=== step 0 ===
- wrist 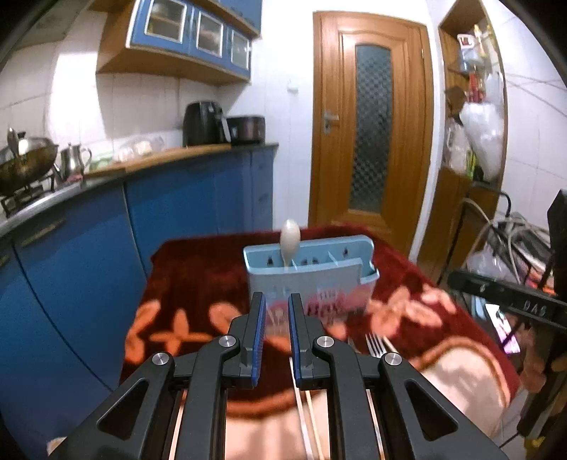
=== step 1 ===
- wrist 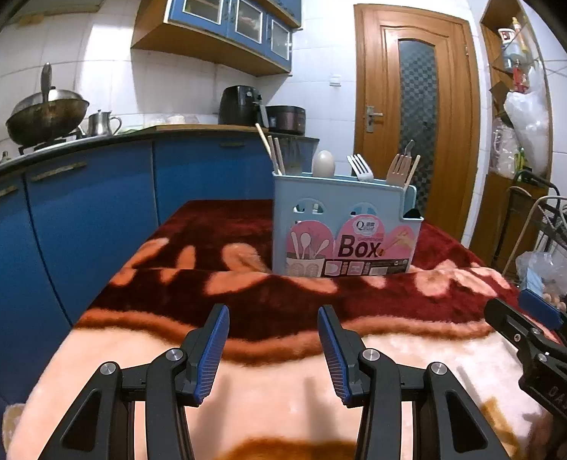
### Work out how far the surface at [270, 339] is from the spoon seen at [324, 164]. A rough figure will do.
~21 cm.

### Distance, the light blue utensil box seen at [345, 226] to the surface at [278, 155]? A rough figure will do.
~11 cm.

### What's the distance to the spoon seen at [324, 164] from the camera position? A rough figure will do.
~28 cm.

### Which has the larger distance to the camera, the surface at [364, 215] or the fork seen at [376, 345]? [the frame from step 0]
The surface at [364, 215].

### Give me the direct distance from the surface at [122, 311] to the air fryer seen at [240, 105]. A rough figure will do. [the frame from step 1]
~121 cm.

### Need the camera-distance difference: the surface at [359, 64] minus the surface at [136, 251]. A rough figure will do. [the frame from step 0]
~45 cm.

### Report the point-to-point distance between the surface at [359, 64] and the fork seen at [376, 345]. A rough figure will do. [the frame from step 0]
~163 cm.

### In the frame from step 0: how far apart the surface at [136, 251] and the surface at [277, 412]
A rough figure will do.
~63 cm.

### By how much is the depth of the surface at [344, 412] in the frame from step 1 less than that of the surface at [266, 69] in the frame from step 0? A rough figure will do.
115 cm.

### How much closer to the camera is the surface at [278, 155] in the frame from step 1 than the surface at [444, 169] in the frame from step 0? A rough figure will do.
74 cm.

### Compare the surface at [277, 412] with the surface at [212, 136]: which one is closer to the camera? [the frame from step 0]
The surface at [277, 412].

